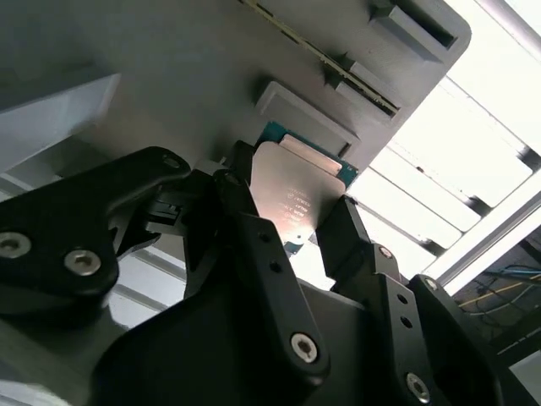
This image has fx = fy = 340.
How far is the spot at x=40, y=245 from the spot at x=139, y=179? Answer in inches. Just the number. 1.3
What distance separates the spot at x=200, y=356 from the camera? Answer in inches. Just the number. 2.4
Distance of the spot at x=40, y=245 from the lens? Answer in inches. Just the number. 2.4
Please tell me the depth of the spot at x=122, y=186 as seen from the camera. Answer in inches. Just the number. 3.4
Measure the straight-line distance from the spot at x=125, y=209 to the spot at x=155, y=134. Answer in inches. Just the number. 4.4
